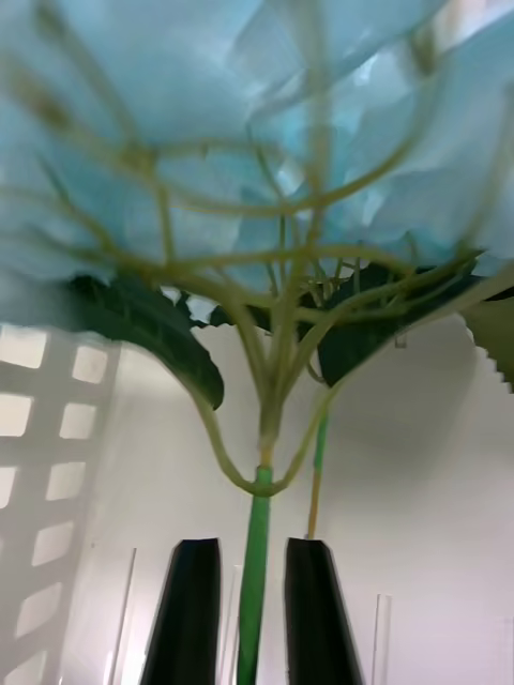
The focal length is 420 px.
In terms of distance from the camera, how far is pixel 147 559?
17.9cm

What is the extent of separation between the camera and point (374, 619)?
0.543ft

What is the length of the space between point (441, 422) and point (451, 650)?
8.8 centimetres

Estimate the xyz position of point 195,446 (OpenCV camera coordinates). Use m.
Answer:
(-0.027, 0.047, 0.191)

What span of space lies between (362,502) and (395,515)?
0.56 inches

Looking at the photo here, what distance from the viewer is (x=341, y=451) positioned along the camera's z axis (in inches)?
7.18

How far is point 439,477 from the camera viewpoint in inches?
6.87

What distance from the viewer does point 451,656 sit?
0.16 metres

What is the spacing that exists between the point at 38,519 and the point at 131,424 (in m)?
0.05

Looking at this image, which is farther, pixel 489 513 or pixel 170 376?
pixel 170 376

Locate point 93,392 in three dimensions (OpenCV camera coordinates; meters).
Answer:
(-0.075, 0.023, 0.196)

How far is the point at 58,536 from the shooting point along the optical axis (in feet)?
0.58

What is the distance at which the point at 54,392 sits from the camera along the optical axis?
0.573 ft

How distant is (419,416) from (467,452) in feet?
0.08

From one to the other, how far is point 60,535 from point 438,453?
0.541ft

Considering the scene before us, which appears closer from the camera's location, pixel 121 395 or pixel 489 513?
pixel 489 513

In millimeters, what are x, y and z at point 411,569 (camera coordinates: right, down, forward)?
(63, 92, 168)

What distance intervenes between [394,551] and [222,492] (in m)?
0.07

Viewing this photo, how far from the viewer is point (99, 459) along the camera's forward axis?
0.20 meters

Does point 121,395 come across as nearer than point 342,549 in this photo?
No

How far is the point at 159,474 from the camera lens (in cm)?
18.8
